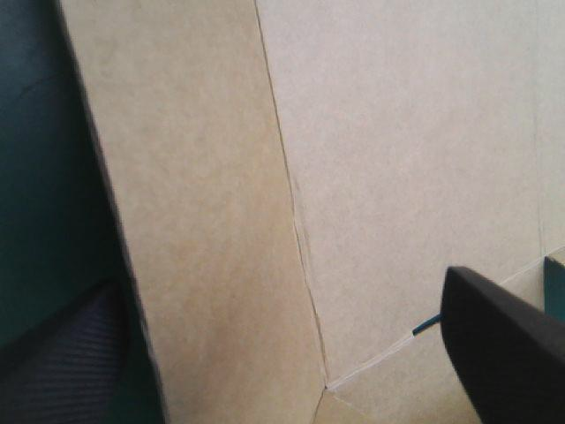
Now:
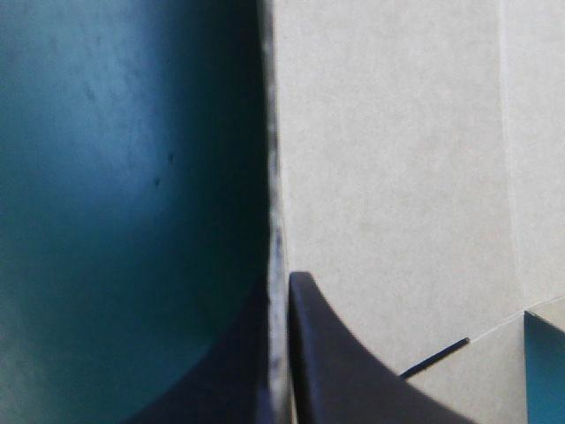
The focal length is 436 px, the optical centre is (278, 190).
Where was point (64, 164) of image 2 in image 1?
out of view
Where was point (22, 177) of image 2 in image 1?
out of view
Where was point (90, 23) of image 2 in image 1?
out of view
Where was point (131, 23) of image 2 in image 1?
out of view
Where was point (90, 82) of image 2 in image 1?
out of view
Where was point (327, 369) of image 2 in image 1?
on the gripper
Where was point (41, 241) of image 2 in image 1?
out of view
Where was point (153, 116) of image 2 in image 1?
out of view
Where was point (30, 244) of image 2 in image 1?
out of view
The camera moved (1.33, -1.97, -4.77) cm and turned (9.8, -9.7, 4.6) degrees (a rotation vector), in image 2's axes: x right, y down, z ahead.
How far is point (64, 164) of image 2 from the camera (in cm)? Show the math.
In image 1: out of view, so can't triangulate
Depth by eye ≈ 20.1 cm
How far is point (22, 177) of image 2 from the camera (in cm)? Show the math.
In image 1: out of view, so can't triangulate
Depth by eye ≈ 19.6 cm
